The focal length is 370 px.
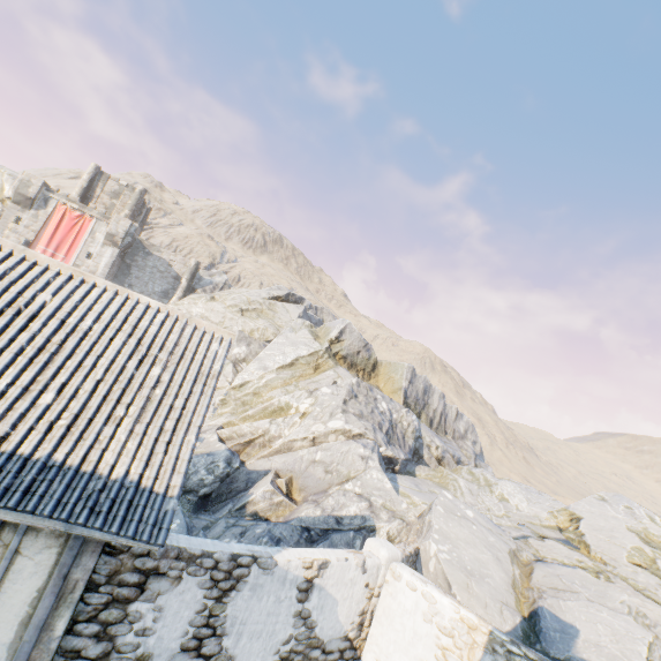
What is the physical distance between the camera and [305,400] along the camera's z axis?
20231 millimetres

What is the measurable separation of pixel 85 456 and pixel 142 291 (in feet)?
122

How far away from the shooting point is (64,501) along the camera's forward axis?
4.60 meters

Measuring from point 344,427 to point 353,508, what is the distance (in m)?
5.07

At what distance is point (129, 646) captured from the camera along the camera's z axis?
5511 mm

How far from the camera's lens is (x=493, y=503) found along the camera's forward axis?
1706 centimetres

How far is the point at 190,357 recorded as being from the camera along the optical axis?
22.4 ft

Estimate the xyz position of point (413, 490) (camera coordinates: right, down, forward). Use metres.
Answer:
(3.82, 7.35, 17.05)

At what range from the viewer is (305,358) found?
94.3 feet

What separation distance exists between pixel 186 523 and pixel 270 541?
416cm

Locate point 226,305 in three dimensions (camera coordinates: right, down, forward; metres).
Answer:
(-10.36, -2.52, 36.98)

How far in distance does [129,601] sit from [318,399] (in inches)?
583

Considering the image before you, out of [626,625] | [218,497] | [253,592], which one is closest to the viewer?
[253,592]

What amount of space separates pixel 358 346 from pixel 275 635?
2460 cm

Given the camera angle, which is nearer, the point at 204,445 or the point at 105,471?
the point at 105,471

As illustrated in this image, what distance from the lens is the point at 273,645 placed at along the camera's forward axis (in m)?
6.96

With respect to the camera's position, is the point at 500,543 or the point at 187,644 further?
the point at 500,543

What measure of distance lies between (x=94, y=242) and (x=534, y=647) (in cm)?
3977

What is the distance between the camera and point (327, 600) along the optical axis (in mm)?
7560

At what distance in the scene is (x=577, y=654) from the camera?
7.52 metres

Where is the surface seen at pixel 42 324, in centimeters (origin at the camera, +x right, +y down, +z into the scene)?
(-451, -9, 582)

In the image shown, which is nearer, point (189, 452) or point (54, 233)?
point (189, 452)

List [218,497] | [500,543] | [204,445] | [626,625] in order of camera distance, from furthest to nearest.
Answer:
1. [204,445]
2. [218,497]
3. [500,543]
4. [626,625]
